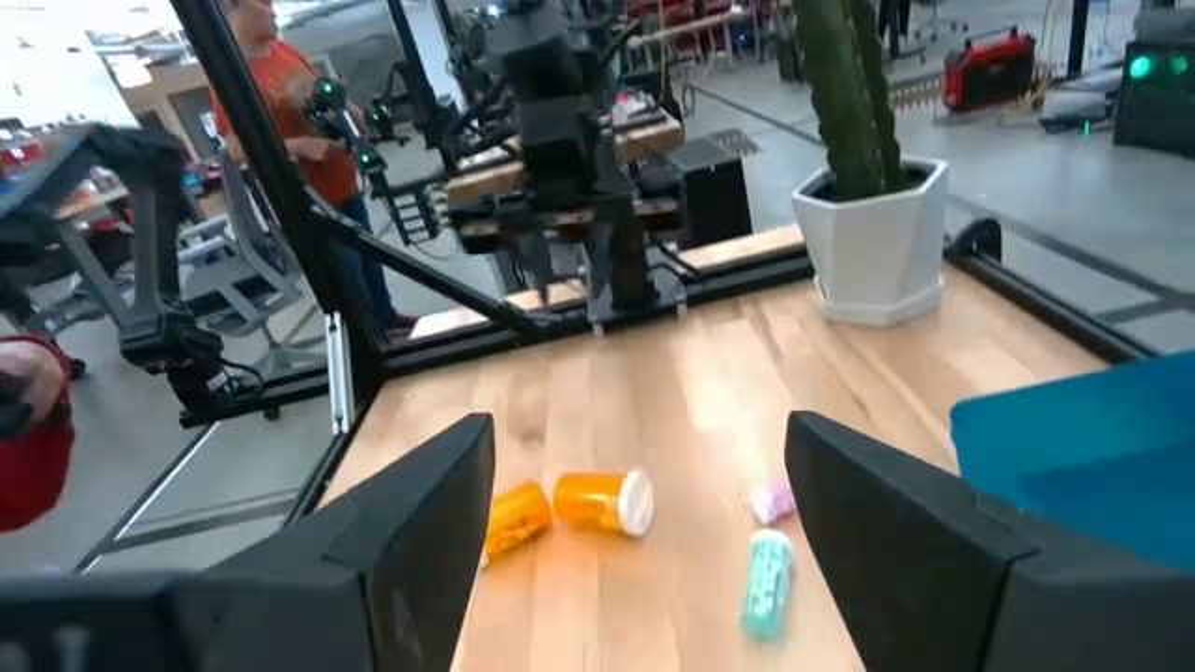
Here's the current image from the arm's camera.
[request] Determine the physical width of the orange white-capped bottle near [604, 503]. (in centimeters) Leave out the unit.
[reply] 4.2
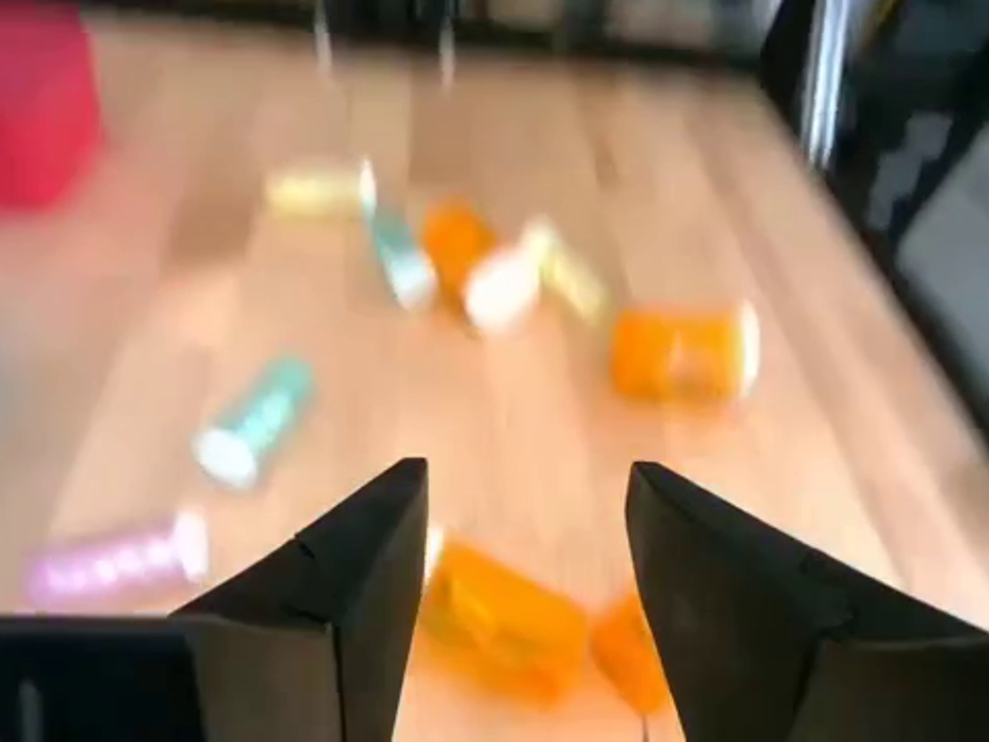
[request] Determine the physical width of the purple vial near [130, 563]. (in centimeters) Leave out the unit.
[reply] 2.5
